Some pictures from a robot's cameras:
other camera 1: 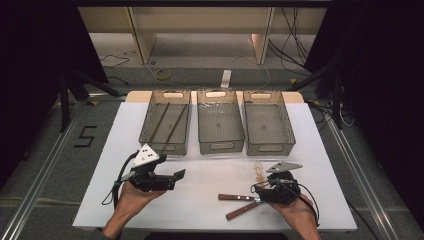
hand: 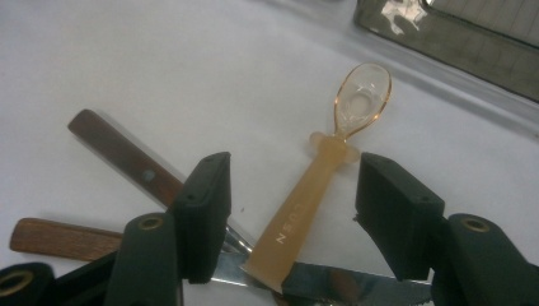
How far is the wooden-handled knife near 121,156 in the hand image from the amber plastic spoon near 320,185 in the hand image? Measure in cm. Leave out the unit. 10.9
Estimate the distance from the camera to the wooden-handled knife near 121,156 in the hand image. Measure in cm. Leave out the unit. 15.1
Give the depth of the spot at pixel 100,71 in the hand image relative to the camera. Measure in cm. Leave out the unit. 18.1
